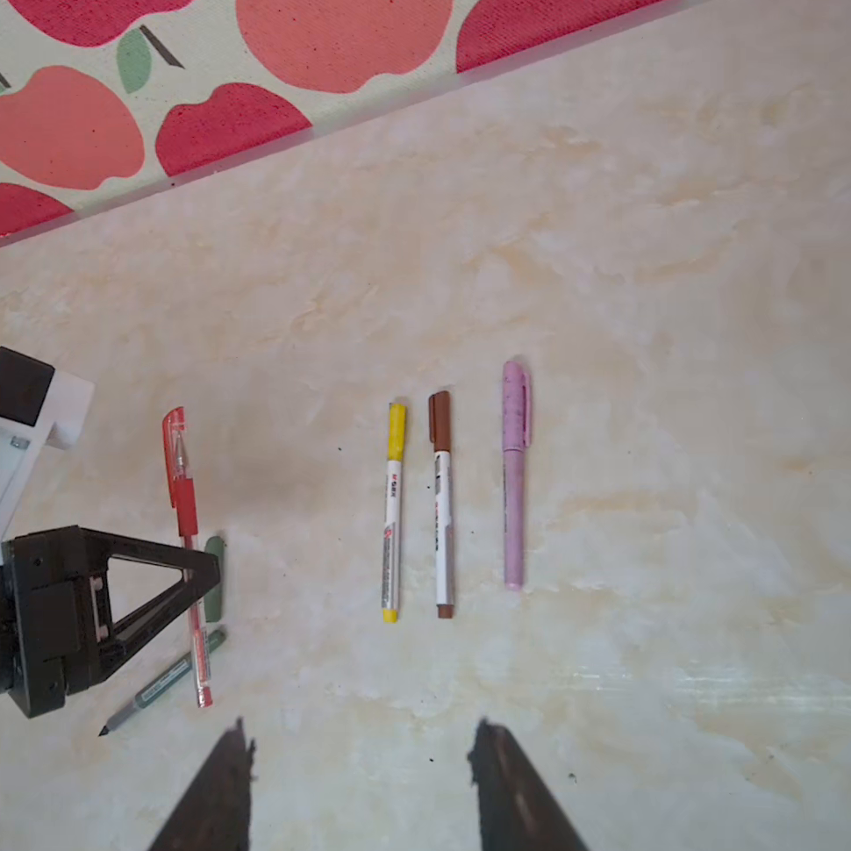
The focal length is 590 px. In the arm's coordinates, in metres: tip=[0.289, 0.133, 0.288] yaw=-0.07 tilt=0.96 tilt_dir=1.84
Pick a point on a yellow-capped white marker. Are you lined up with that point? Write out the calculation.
Yellow-capped white marker: at (392, 516)
Going straight down, the gripper lands at: (568, 714)
Gap right in the picture ~ -0.096 m
Gap up in the picture ~ 0.114 m
Picture right, in the arm's axes = (cos(yaw), sin(yaw)) = (cos(-0.07), sin(-0.07)) = (0.998, -0.070)
Picture up, in the arm's axes = (-sin(yaw), cos(yaw)) = (0.070, 0.998)
Move = gap right * picture right + gap up * picture up = -0.096 * (0.998, -0.070) + 0.114 * (0.070, 0.998) = (-0.088, 0.120) m
New position = tip + move = (0.289, 0.133) + (-0.088, 0.120) = (0.201, 0.253) m
Distance to move = sqrt((-0.088)**2 + 0.120**2) = 0.149 m
Lined up (within 0.02 m)? 0.149 >= 0.02, so no
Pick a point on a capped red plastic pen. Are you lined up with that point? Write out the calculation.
Capped red plastic pen: at (186, 505)
Going straight down, the gripper lands at: (568, 714)
Gap right in the picture ~ -0.171 m
Gap up in the picture ~ 0.099 m
Picture right, in the arm's axes = (cos(yaw), sin(yaw)) = (cos(-0.07), sin(-0.07)) = (0.998, -0.070)
Picture up, in the arm's axes = (-sin(yaw), cos(yaw)) = (0.070, 0.998)
Move = gap right * picture right + gap up * picture up = -0.171 * (0.998, -0.070) + 0.099 * (0.070, 0.998) = (-0.164, 0.111) m
New position = tip + move = (0.289, 0.133) + (-0.164, 0.111) = (0.125, 0.244) m
Distance to move = sqrt((-0.164)**2 + 0.111**2) = 0.198 m
Lined up (within 0.02 m)? 0.198 >= 0.02, so no
